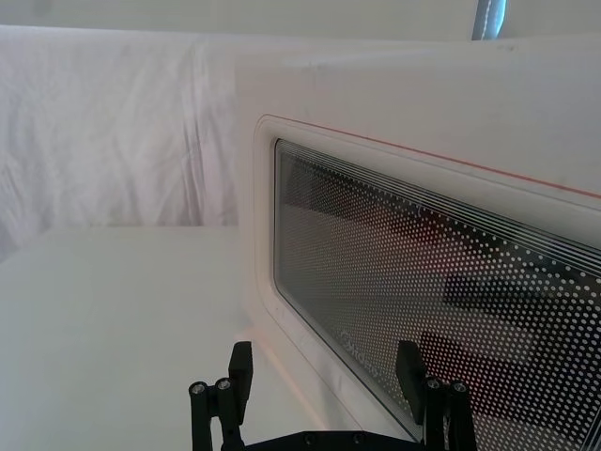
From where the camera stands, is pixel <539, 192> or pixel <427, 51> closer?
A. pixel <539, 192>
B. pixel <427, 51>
A
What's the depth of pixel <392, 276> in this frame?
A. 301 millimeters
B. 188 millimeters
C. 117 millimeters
B
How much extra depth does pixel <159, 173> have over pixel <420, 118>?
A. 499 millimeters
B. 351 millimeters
A
